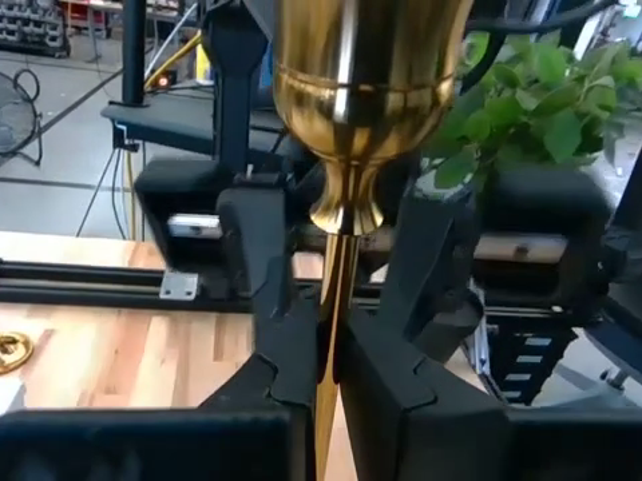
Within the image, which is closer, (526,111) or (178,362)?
(526,111)

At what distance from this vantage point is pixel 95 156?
304.5 cm

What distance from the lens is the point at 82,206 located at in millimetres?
2416

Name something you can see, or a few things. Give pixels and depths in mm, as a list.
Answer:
- cup (364,67): 73 mm
- thin stem (327,301): 97 mm

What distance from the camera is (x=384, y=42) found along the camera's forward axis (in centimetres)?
7.1

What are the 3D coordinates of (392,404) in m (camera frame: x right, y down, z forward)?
(0.010, 0.024, 0.064)

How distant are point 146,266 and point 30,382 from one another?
0.273 meters

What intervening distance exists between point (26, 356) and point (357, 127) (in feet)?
2.016

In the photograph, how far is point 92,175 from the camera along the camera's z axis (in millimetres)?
2783

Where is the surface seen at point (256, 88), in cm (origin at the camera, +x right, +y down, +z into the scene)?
(-7.7, -18.0, 50.9)

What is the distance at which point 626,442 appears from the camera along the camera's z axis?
1.48 inches

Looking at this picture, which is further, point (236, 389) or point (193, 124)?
point (193, 124)

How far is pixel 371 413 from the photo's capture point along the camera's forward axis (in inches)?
2.92

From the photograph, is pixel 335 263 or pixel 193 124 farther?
pixel 193 124

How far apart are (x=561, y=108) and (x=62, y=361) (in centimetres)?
63.7

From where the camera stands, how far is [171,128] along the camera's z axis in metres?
0.981

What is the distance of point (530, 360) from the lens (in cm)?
83.7
